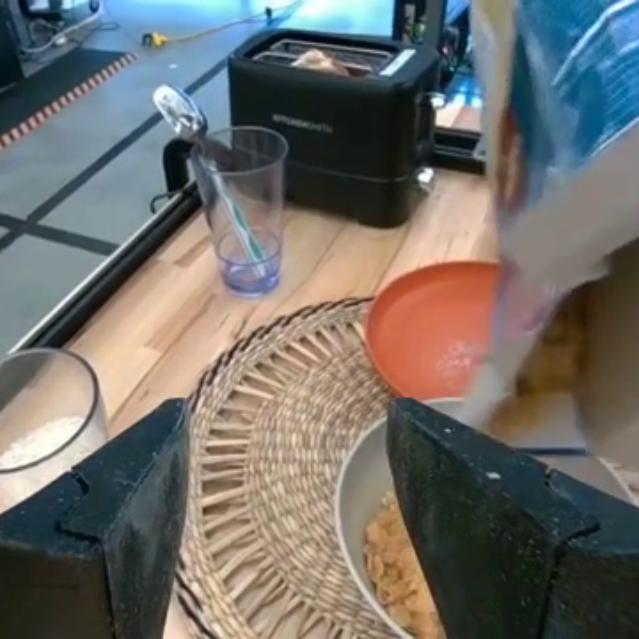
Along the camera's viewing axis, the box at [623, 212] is 132 millimetres out.
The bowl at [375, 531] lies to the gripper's right.
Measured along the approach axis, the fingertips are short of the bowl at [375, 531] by 208 millimetres.
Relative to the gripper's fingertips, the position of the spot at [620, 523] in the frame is lower.
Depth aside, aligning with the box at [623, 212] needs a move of 80 millimetres right and 35 millimetres up.
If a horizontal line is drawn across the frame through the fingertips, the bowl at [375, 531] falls below it.
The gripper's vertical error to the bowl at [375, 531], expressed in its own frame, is 197 millimetres down.
